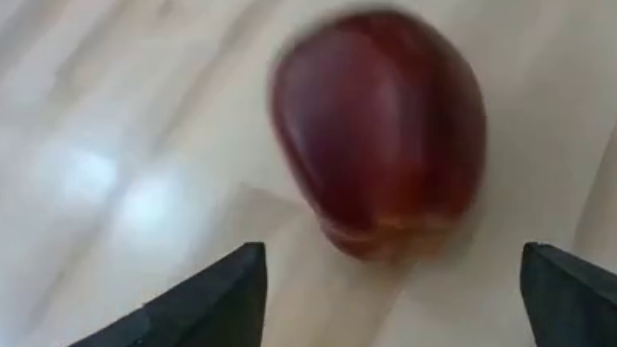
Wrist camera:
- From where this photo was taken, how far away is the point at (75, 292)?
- 0.225 m
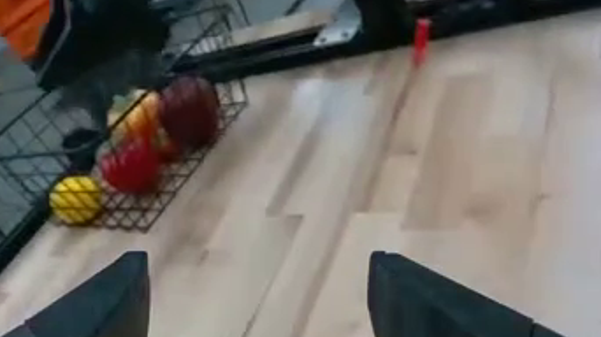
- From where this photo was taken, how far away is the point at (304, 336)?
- 0.396 m
